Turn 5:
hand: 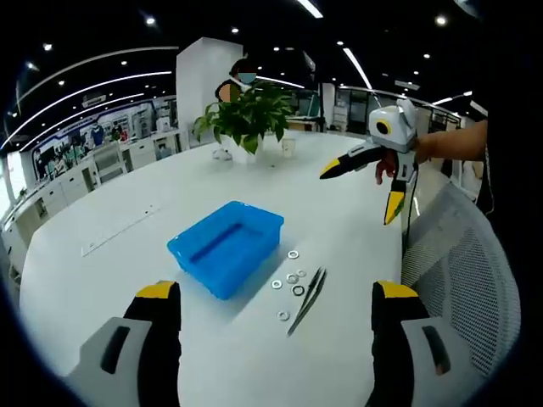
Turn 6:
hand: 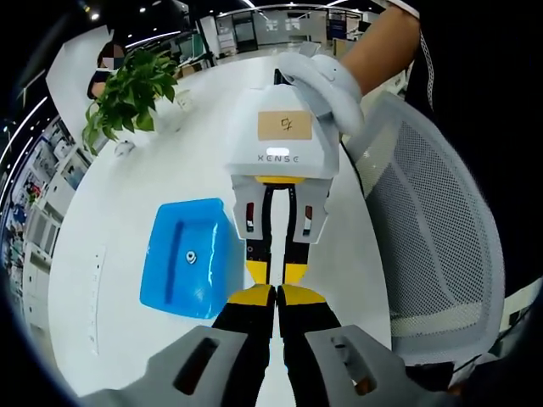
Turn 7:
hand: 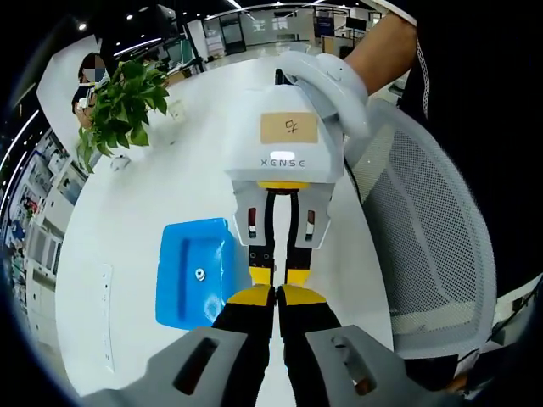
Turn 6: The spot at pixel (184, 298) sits 21.8 cm from the camera.
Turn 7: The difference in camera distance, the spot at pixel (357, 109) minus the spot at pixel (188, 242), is -23.2 cm.
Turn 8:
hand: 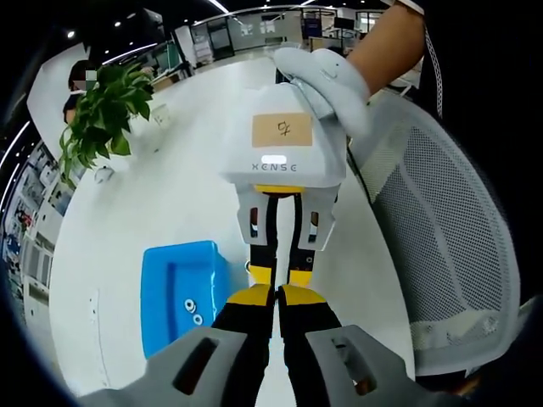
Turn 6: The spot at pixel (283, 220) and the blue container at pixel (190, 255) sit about 16.0 cm from each other.
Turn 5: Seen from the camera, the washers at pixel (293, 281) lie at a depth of 25.1 cm.
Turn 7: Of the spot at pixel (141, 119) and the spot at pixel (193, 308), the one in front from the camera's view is the spot at pixel (193, 308).
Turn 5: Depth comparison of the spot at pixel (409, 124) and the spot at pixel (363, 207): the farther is the spot at pixel (363, 207).
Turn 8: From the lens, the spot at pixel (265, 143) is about 7.1 cm away.
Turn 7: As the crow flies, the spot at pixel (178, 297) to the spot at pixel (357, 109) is 33.3 cm.
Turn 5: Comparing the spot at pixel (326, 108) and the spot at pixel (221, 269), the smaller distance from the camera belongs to the spot at pixel (221, 269).
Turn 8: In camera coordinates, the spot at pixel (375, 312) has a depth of 17.3 cm.
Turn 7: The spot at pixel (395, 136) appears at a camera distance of 25.8 cm.
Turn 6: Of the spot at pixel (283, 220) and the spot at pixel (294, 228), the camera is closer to the spot at pixel (294, 228).
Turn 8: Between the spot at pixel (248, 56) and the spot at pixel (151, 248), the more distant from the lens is the spot at pixel (248, 56).
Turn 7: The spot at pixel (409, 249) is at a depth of 23.3 cm.
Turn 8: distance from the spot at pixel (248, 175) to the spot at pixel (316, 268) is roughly 18.5 cm
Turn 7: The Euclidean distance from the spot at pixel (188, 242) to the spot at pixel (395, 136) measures 42.9 cm.
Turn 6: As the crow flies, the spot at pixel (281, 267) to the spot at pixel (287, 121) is 20.6 cm.
